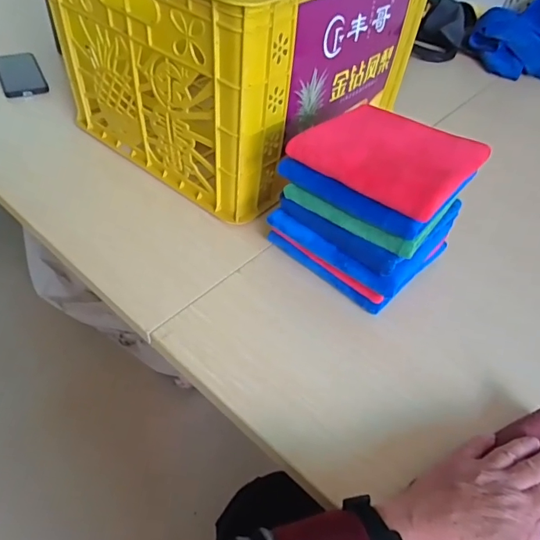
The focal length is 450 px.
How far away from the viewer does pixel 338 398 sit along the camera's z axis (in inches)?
18.21

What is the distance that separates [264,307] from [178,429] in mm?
868

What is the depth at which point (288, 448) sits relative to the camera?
0.430 metres

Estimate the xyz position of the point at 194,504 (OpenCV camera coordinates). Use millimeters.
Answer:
(-194, 600, 1182)

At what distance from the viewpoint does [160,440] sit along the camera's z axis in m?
1.301

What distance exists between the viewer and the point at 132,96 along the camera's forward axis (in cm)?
63.2

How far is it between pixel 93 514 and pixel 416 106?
55.36 inches

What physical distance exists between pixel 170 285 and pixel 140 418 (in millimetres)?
944

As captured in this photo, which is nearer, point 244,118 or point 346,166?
point 346,166

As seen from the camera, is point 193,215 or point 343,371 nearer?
point 343,371

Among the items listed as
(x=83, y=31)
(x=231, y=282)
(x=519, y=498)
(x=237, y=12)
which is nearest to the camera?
(x=519, y=498)

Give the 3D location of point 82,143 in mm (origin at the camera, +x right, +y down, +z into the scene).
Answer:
(-311, -210, 752)

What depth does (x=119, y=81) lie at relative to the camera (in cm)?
62.9

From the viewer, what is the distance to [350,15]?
0.573 m

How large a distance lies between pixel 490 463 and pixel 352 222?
0.256 meters

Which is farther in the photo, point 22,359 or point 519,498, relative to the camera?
point 22,359

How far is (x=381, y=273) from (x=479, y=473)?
0.667 feet

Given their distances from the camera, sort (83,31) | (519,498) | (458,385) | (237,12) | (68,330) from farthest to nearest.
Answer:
(68,330) > (83,31) > (458,385) > (237,12) > (519,498)

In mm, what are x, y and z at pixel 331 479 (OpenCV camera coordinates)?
(54, 185, 406)

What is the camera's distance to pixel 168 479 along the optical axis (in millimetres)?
1244

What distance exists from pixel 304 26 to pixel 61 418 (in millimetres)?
1412

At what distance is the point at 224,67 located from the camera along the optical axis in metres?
0.483

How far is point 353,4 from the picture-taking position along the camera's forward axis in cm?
56.5
